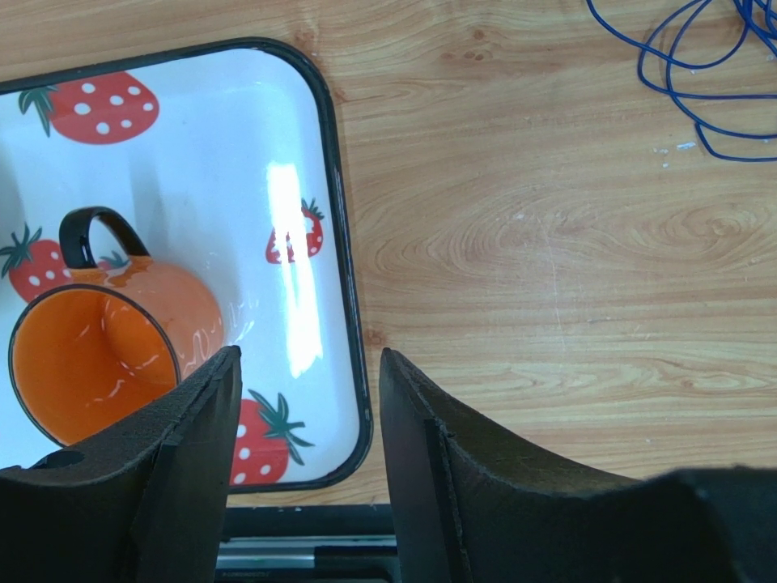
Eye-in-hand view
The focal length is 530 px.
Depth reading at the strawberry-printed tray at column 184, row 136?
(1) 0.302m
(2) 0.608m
1

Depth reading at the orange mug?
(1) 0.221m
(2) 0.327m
2

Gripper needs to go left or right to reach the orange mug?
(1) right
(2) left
2

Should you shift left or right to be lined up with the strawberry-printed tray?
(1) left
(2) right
1

